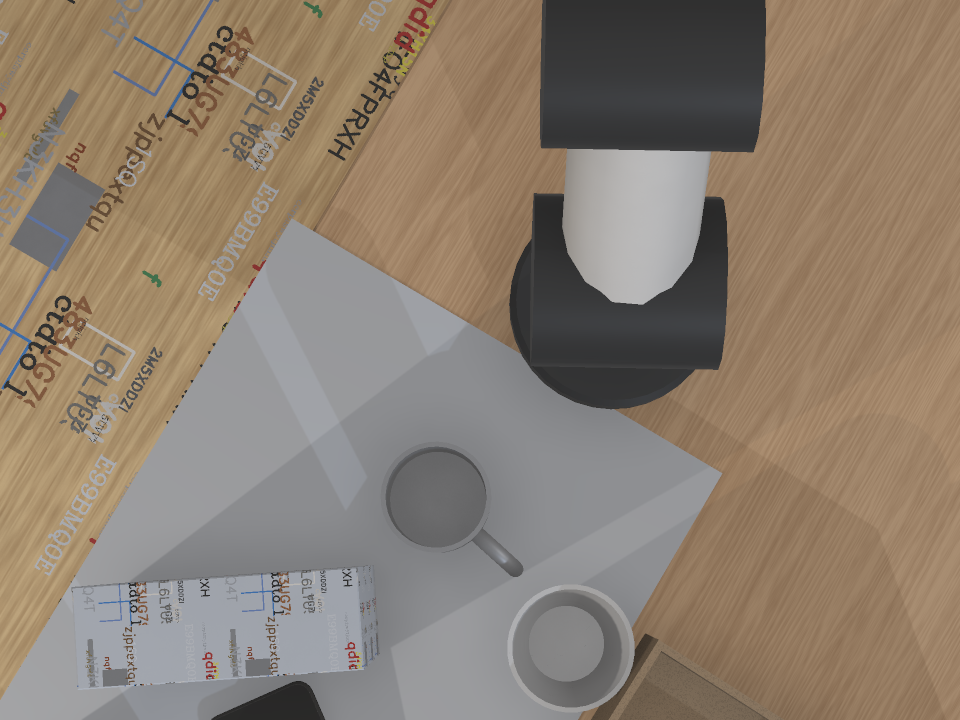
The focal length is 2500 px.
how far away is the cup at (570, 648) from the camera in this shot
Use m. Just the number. 1.58
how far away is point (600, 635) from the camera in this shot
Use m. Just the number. 1.58
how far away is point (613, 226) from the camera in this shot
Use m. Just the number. 1.34
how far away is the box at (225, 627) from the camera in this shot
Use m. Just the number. 1.36
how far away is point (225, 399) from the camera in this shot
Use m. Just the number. 1.59
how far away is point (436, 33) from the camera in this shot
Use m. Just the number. 1.61
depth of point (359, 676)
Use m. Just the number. 1.58
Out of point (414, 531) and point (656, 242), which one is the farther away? point (414, 531)
